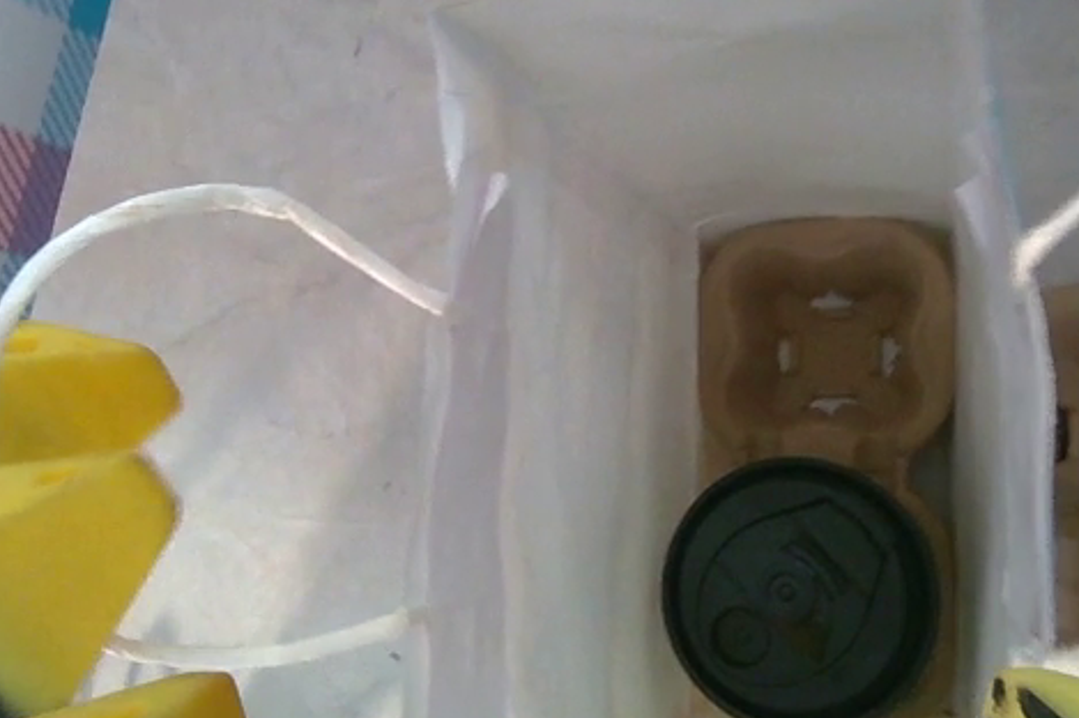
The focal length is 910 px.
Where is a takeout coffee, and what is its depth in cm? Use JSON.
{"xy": [804, 597], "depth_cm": 27.9}
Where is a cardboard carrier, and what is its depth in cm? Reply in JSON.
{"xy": [827, 316], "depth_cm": 42.2}
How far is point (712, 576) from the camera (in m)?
0.29
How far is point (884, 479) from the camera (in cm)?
37.4
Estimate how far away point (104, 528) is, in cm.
13.7
